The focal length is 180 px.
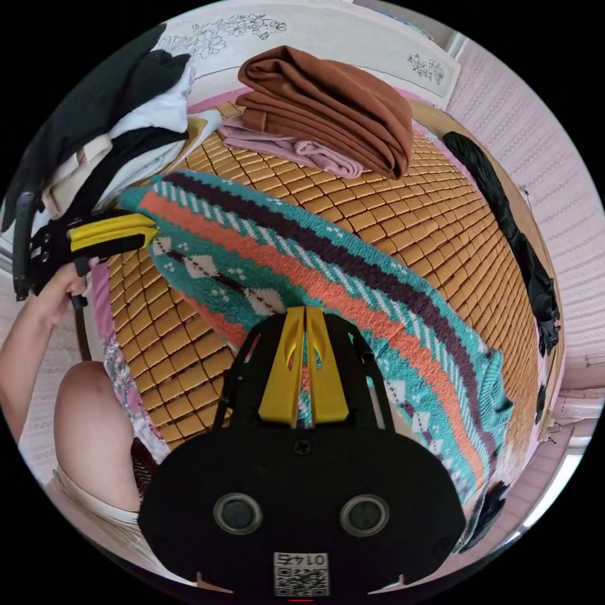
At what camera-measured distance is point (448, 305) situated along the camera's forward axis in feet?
0.571

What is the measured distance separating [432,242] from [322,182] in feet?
0.579

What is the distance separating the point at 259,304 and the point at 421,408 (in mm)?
210

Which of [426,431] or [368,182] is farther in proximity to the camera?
[368,182]

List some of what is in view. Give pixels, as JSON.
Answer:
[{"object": "folded mauve garment", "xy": [295, 148]}]

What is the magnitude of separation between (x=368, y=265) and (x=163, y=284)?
229 millimetres

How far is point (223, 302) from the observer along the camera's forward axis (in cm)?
15.6

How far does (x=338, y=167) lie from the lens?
200mm

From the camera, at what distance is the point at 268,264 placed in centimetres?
16.5

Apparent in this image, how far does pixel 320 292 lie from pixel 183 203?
0.205 meters

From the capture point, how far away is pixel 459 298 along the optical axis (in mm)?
193

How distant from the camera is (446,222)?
217 millimetres

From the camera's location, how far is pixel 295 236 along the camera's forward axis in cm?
17.2

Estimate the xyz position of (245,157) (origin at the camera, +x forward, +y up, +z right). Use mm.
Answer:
(204, 229, -87)

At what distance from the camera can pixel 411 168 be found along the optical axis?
0.771 ft

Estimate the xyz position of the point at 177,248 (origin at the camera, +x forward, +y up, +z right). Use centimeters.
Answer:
(16.2, 6.6, -14.0)
